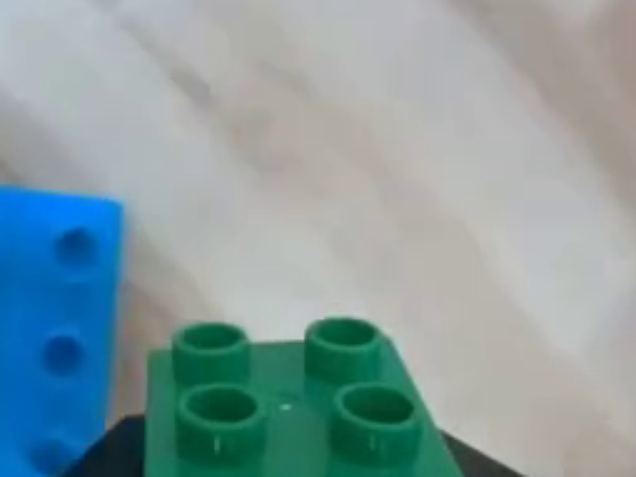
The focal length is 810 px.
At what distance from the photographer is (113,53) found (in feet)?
0.43

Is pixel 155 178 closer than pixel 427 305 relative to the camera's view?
Yes

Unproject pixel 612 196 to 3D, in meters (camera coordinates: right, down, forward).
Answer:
(0.061, -0.008, 0.182)

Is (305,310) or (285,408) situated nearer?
(285,408)

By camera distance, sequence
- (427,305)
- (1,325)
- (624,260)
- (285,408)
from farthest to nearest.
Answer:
1. (624,260)
2. (427,305)
3. (1,325)
4. (285,408)

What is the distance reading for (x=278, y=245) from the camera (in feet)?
0.49

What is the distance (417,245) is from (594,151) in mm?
45

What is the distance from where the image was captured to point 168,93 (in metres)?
0.14

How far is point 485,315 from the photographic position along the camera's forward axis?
171mm

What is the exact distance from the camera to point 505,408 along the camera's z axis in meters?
0.18

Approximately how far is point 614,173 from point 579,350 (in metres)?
0.04

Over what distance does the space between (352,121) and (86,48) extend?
0.164ft

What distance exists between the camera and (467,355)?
0.559 ft

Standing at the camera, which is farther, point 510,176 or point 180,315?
point 510,176

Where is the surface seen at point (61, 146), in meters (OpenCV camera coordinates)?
(-0.042, -0.015, 0.130)

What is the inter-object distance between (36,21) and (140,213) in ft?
0.11

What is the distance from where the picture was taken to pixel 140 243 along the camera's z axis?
13.7cm

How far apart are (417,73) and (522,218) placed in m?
0.04

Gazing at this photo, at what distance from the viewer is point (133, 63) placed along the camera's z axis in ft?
0.44

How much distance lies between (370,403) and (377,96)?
7.9 cm

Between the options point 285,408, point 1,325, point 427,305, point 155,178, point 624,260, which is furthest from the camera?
point 624,260

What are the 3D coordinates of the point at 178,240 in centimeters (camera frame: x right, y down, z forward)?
(-2.5, 0.0, 14.0)

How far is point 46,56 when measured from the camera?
0.13 meters
